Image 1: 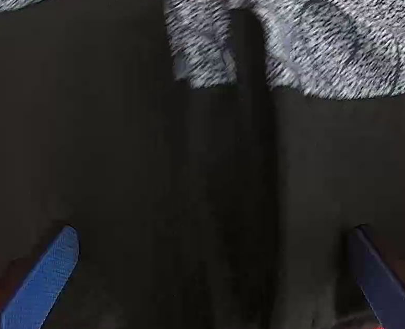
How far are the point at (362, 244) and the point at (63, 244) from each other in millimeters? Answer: Straight-line distance, the point at (362, 244) to the point at (63, 244): 99 mm.
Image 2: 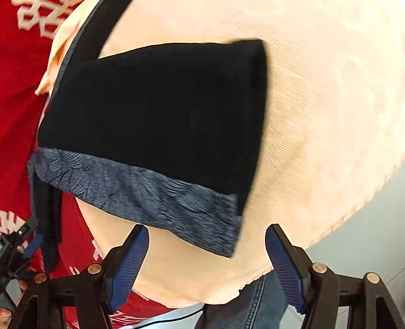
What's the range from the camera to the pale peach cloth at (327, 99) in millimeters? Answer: The z-distance from the camera to the pale peach cloth at (327, 99) is 140 mm.
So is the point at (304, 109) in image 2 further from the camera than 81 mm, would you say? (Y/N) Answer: Y
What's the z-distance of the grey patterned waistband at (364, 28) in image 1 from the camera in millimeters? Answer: The grey patterned waistband at (364, 28) in image 1 appears at a camera distance of 108 mm.
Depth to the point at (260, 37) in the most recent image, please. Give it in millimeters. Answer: By my estimate, the point at (260, 37) in the most recent image is 147 mm from the camera.
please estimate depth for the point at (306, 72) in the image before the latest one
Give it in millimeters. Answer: From where the picture was taken, the point at (306, 72) in the image before the latest one is about 111 mm away.
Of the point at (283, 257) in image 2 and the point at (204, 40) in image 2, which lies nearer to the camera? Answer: Comparing the point at (283, 257) in image 2 with the point at (204, 40) in image 2, the nearer to the camera is the point at (283, 257) in image 2.
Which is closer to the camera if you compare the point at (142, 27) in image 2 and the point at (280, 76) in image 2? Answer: Of the point at (142, 27) in image 2 and the point at (280, 76) in image 2, the shallower in depth is the point at (280, 76) in image 2.
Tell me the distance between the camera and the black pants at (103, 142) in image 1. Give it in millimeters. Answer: The depth of the black pants at (103, 142) in image 1 is 119 mm.
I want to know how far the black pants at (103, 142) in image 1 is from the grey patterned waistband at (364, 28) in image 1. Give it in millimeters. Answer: Measured point to point, the black pants at (103, 142) in image 1 and the grey patterned waistband at (364, 28) in image 1 are 112 mm apart.
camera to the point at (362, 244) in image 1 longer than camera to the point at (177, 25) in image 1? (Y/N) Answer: N
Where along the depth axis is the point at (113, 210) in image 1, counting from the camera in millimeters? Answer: Measured from the camera, the point at (113, 210) in image 1 is 116 mm away.
